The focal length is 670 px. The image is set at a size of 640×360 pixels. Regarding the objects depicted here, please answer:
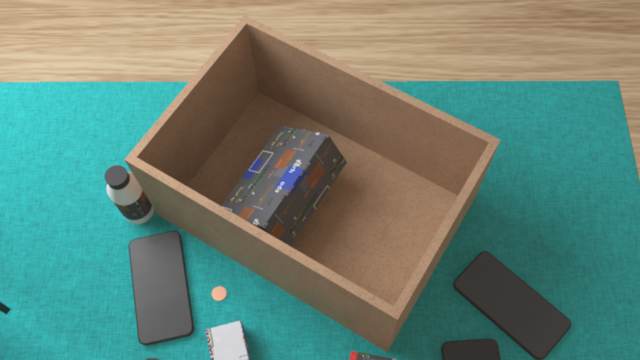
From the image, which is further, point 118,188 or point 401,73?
point 401,73

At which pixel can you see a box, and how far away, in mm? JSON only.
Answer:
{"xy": [286, 182], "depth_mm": 880}

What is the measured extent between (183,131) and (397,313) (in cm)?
37.8

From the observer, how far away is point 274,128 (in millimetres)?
1025

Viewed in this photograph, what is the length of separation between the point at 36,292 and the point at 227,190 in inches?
11.71

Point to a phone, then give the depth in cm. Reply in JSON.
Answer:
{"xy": [160, 288], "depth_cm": 91.1}

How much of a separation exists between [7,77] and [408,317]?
4.705 feet

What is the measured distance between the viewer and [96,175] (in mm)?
1000

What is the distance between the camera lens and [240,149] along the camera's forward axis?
39.77 inches

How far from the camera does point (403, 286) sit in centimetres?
91.0

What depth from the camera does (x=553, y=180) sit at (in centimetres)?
97.9

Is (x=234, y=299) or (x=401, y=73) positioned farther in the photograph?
(x=401, y=73)

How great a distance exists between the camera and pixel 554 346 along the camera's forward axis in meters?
0.866

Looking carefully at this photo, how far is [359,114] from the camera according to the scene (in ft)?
3.067

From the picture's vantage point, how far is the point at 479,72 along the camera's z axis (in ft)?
5.924

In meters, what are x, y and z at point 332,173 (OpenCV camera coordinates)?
(0.018, -0.009, 0.924)

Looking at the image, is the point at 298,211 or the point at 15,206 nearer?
the point at 298,211

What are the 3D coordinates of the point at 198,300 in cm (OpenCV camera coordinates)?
(-16.6, 16.4, 91.1)

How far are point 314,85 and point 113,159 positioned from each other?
12.99 inches

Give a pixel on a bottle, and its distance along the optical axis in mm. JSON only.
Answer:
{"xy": [128, 195], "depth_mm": 889}
